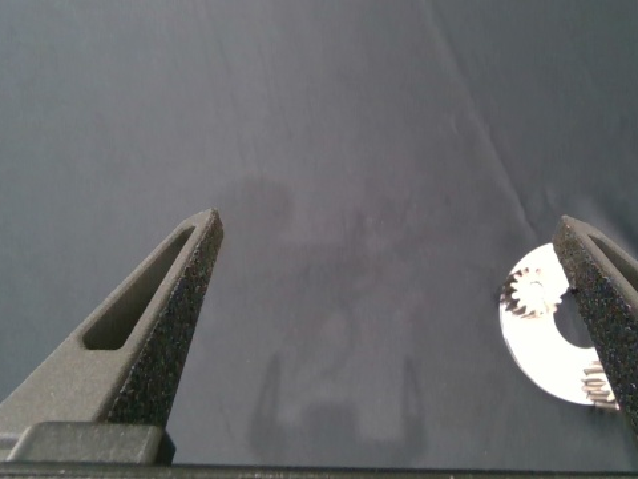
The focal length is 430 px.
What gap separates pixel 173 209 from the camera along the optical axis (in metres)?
0.388

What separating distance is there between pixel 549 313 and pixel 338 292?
18.1 centimetres

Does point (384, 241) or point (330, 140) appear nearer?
point (384, 241)

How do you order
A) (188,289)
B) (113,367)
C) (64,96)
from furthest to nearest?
(64,96) > (188,289) > (113,367)

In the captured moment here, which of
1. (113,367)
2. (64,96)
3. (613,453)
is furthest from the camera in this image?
(64,96)

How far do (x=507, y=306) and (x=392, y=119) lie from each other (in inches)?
8.17

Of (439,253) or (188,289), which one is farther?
(439,253)

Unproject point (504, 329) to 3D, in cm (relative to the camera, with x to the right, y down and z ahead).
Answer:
(15.4, 7.5, 34.7)

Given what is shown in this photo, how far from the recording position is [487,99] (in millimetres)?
432

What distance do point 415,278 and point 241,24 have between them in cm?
32.0

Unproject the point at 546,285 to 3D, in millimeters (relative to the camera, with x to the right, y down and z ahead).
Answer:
(198, 40, 359)

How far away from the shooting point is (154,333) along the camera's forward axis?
0.084m

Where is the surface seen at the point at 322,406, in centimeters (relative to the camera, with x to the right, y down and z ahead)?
(0.3, 13.0, 33.5)

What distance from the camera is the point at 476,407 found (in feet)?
1.095

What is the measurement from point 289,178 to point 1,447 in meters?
0.345

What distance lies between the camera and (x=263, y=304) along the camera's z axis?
36.1cm

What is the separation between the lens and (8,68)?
434 mm

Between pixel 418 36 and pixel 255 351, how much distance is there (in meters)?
0.363

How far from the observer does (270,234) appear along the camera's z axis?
0.381 meters

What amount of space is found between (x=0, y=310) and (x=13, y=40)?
0.891ft

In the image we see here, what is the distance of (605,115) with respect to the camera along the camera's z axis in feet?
1.405

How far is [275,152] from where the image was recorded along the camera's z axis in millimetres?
408

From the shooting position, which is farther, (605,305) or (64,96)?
(64,96)
